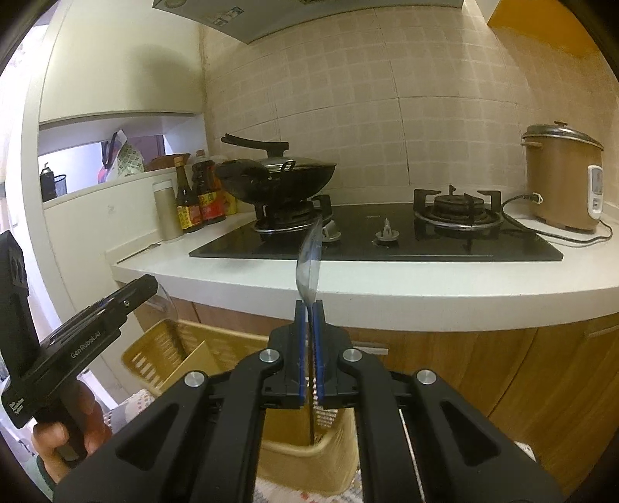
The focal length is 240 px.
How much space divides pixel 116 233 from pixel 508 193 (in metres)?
1.318

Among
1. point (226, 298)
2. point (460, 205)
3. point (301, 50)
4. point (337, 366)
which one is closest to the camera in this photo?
point (337, 366)

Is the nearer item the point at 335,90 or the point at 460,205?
the point at 460,205

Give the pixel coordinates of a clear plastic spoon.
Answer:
(310,259)

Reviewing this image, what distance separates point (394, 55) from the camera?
22.22 inches

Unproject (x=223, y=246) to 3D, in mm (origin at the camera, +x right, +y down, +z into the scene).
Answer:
(-190, -12, 510)

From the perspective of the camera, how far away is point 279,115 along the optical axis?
800mm

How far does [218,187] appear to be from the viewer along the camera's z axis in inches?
35.05

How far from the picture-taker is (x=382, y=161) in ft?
2.422

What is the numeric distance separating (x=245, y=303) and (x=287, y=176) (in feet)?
0.910

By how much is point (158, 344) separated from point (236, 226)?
0.586 m

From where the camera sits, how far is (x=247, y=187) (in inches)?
19.84

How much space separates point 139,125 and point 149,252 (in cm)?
60.6

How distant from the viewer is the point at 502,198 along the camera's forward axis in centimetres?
60.5

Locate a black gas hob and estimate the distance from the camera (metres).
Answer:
(387, 248), 0.359 metres

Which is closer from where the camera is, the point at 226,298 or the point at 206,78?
the point at 226,298

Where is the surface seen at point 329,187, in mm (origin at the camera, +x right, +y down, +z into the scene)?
(75, -233, 845)

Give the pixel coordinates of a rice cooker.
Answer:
[561, 182]

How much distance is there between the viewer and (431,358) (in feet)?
0.895

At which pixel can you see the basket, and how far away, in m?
(155,360), 0.174 m

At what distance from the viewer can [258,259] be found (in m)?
0.415
